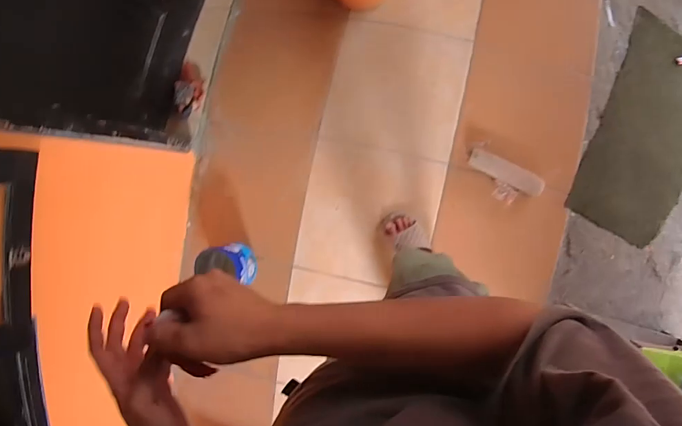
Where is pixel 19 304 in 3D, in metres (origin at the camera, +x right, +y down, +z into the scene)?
(-0.646, 0.150, 0.647)

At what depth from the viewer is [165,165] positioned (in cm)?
113.5

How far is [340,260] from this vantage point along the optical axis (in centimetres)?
128.2

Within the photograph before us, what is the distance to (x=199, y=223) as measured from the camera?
1348 mm

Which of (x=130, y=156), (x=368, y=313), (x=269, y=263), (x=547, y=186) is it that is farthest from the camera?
(x=269, y=263)

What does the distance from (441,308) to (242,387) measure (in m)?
1.236

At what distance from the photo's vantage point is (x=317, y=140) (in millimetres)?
1291

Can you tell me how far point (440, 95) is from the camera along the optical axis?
1.224 m

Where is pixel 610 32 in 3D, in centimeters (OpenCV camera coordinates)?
(86.2, -64.2, 112.2)

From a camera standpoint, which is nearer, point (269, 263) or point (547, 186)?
point (547, 186)

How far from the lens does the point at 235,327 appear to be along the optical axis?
11.46 inches

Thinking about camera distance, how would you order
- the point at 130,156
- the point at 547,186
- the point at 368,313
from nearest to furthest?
the point at 368,313, the point at 130,156, the point at 547,186

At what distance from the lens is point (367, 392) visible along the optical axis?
0.986 feet

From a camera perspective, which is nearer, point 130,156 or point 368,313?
point 368,313

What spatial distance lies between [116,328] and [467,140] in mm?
1061

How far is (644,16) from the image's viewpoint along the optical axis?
1110mm

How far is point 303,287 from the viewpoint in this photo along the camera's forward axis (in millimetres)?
1307

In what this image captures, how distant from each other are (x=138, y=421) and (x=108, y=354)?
0.074m

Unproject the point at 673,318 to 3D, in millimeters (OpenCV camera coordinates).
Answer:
(1164, 342, 1125)

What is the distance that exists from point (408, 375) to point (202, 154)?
1.220m

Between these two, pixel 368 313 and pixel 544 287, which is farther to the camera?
pixel 544 287

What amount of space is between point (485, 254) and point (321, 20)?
3.012ft

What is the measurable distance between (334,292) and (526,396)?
1.084 m
